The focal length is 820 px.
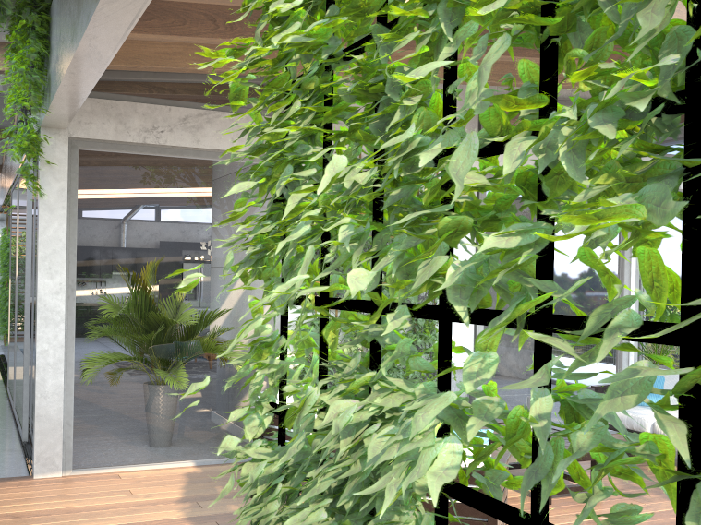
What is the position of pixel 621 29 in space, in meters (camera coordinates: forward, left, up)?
(0.75, -0.24, 0.21)

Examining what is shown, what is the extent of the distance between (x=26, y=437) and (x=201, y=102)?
3.61m

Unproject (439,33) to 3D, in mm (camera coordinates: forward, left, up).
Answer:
(1074, -115, 298)

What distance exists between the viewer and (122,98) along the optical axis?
6.57 metres

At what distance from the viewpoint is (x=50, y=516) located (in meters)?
5.28

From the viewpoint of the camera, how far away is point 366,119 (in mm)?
1277

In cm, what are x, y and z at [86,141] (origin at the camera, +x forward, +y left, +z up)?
(645, 208, 95)

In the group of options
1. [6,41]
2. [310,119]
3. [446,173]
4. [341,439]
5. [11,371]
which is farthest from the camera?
[11,371]

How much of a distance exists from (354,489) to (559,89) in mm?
621

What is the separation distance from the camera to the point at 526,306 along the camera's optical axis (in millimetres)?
781

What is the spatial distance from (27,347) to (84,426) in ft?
5.44

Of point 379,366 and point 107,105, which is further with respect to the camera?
point 107,105

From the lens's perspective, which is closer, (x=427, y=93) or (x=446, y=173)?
(x=446, y=173)

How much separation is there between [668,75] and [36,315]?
625 centimetres

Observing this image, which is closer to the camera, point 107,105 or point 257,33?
point 257,33

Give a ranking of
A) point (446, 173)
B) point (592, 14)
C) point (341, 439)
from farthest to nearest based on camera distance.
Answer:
point (341, 439) → point (446, 173) → point (592, 14)

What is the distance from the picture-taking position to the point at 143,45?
20.1 feet

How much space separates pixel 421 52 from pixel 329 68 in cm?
40

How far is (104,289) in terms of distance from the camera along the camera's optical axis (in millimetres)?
6535

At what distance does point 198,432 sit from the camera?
22.4 feet

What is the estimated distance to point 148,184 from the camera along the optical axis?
6.69 meters

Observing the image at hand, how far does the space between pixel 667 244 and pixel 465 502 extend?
28.7ft

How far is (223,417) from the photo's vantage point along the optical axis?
6.93m
